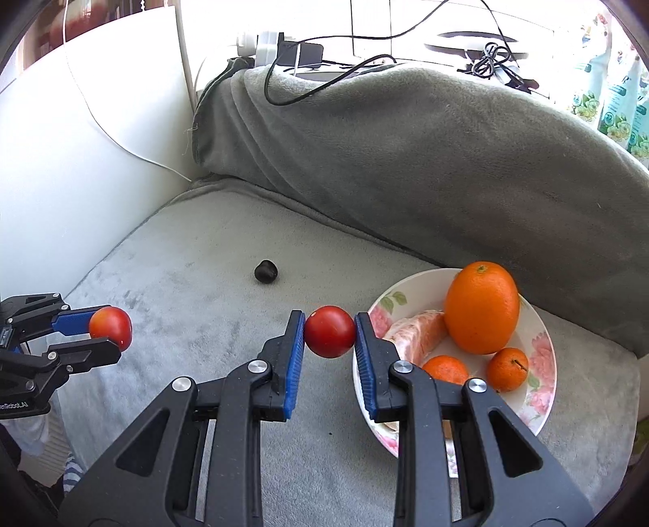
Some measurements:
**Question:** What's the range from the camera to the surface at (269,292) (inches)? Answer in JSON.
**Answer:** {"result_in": 9.8}

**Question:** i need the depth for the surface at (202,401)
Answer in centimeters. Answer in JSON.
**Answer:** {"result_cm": 6.4}

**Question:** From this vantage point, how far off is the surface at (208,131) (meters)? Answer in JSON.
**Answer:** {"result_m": 0.343}

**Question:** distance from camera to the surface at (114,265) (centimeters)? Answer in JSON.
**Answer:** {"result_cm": 29.1}

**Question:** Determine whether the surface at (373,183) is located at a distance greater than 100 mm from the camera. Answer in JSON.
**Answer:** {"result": true}

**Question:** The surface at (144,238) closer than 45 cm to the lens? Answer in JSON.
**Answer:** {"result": true}

